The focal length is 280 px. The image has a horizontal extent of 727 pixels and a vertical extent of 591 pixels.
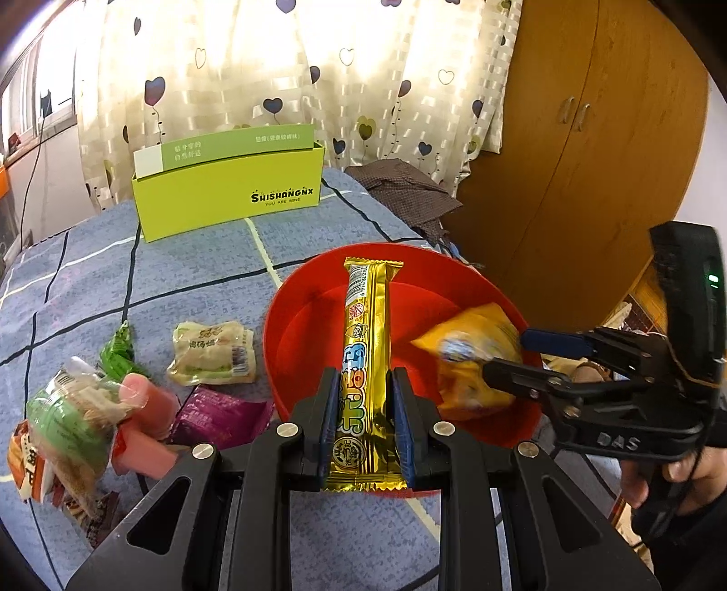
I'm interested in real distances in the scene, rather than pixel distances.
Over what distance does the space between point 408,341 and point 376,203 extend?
0.929 feet

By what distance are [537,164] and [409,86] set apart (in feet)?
1.54

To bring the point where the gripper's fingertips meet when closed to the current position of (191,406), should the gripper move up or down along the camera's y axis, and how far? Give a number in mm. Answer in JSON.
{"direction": "down", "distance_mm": 31}

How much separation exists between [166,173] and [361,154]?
2.070 feet

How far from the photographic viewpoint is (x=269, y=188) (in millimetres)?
350

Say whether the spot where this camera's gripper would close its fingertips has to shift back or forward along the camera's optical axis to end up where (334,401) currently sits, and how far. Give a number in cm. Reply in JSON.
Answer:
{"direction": "back", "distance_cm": 3.3}

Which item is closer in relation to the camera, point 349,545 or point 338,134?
point 349,545

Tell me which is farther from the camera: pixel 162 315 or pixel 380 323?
pixel 162 315

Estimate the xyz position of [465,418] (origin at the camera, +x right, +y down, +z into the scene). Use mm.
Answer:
(77, 83, 182)

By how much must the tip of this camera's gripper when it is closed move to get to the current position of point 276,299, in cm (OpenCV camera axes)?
(-6.0, -3.9, 6.2)

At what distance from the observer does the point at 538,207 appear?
0.74 m

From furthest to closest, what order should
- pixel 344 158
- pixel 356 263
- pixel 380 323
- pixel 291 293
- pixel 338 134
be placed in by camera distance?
pixel 344 158, pixel 338 134, pixel 291 293, pixel 356 263, pixel 380 323

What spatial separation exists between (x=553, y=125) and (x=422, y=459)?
966mm

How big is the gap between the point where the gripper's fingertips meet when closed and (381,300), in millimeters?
39

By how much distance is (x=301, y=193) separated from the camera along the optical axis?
15.09 inches

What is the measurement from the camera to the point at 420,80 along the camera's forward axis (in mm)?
622

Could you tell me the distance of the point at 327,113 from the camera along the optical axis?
24.30 inches

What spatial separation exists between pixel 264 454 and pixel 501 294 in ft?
0.79

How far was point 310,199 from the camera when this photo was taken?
398 millimetres

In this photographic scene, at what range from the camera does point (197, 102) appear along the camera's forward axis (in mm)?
396

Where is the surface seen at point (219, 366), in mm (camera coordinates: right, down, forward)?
(-106, 46, 187)

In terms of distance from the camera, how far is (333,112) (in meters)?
0.61

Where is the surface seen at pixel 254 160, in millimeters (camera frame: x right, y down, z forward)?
(-138, -187, 308)

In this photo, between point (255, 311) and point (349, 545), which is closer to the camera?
point (349, 545)

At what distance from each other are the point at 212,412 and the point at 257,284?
154mm

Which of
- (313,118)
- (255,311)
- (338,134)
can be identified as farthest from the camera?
(338,134)

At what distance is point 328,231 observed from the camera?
0.36 meters
